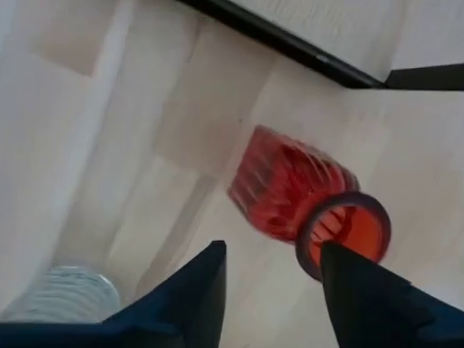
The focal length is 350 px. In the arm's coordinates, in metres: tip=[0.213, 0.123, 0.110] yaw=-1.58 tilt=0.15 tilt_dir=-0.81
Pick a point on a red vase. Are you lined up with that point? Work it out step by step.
Red vase: at (299, 211)
Spot straight below the gripper: (241, 189)
Gap right in the picture ≈ 0.019 m
Gap up in the picture ≈ 0.002 m
Picture right, in the arm's axes = (cos(yaw), sin(yaw)) = (cos(-1.58), sin(-1.58)) = (-0.009, -1.000)
Picture up, in the arm's axes = (-sin(yaw), cos(yaw)) = (1.000, -0.009)
Move = gap right × picture right + gap up × picture up = 0.019 × (-0.009, -1.000) + 0.002 × (1.000, -0.009) = (0.002, -0.019) m
Target = tip + move = (0.213, 0.123) + (0.002, -0.019) = (0.215, 0.104) m
Length of the move = √(0.002² + (-0.019)²) = 0.019 m
Lined up (within 0.02 m)? 0.019 < 0.02, so yes
